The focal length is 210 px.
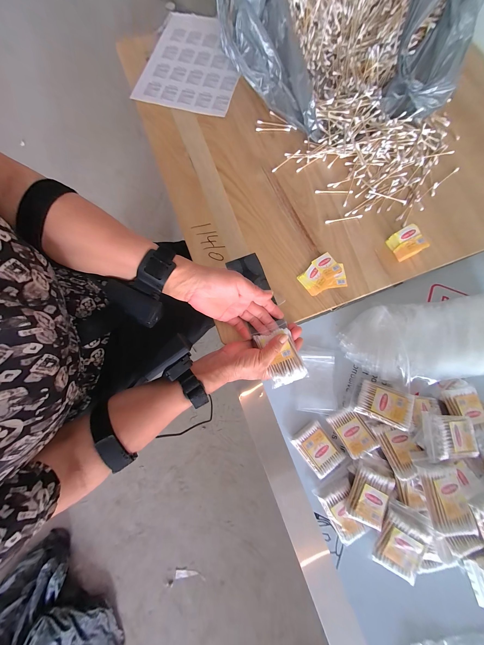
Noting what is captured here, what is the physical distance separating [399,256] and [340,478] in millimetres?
391

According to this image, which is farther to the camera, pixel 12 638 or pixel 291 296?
pixel 12 638

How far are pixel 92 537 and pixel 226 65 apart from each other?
4.682 feet

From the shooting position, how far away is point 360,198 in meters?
0.401

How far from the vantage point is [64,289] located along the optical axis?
25.9 cm

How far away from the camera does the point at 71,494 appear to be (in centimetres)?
21.3

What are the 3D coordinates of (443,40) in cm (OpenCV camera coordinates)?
(35.7, -50.0, 37.2)

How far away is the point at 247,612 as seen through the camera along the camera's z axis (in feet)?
2.238

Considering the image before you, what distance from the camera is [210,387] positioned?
0.982 ft

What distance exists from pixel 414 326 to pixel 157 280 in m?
0.404

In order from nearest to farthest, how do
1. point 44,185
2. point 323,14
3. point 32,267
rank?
1. point 32,267
2. point 44,185
3. point 323,14

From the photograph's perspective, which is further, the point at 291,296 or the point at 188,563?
the point at 188,563

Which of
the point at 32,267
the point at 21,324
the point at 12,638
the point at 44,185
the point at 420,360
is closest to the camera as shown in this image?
the point at 21,324

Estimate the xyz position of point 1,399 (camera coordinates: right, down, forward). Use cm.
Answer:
(-16.2, 5.2, 14.2)

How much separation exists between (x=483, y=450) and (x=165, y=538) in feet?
3.099

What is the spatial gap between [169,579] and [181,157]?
1.239m

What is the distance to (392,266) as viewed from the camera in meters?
0.378

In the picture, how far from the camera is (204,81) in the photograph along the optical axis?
0.465 meters

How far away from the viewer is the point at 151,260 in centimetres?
25.3

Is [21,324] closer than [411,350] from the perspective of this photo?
Yes

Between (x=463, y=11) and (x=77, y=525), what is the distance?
1582mm

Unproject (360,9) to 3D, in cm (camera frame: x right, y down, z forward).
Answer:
(23.7, -62.8, 42.1)

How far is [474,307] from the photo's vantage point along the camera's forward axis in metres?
0.339
